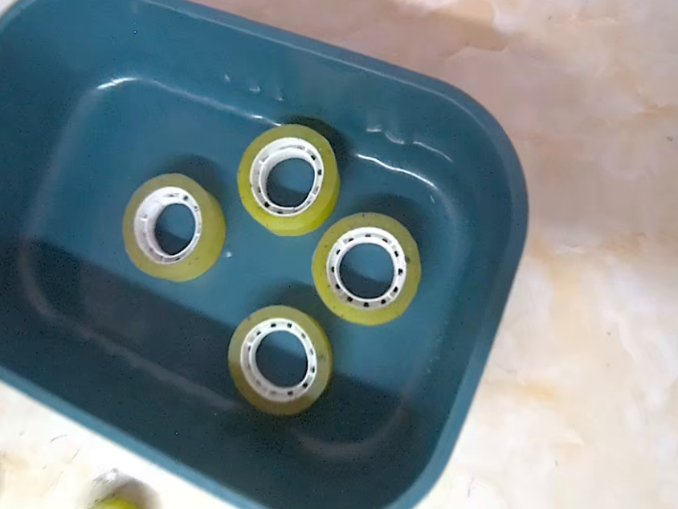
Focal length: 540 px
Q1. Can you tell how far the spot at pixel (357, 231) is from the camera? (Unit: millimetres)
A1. 257

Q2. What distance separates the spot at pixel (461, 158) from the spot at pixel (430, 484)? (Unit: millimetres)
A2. 123

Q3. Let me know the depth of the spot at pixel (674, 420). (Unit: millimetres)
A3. 253

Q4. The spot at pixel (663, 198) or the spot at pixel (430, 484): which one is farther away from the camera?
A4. spot at pixel (663, 198)

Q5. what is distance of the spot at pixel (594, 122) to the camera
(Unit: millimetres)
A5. 276

